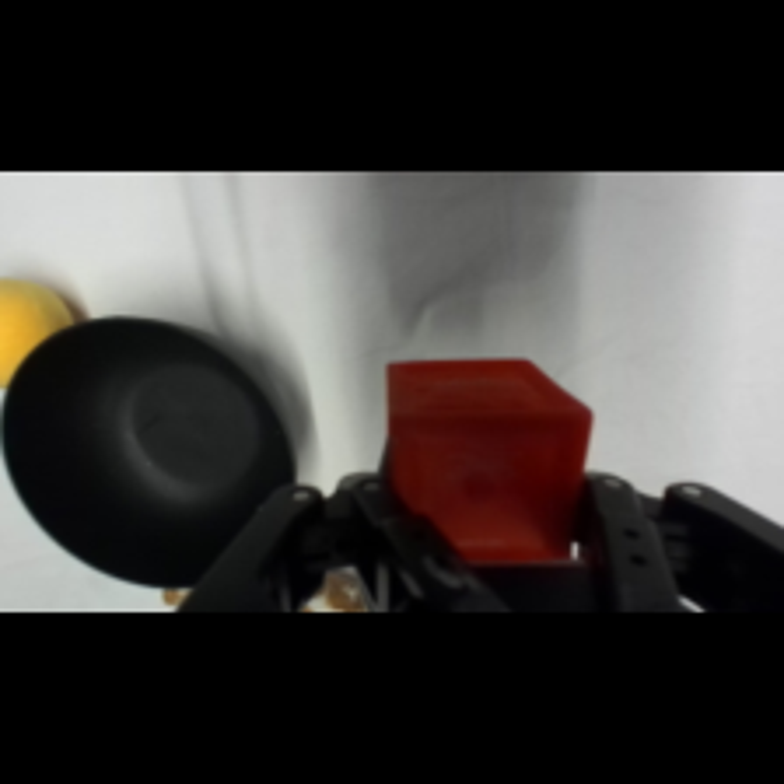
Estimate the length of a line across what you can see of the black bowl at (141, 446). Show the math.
Real size: about 15.3 cm
Opposite edges: (50, 534), (223, 355)
Size in pixels = sqrt((223 - 50)^2 + (534 - 355)^2) = 249 px
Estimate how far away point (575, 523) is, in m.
0.123
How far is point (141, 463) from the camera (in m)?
0.308
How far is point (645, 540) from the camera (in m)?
0.088
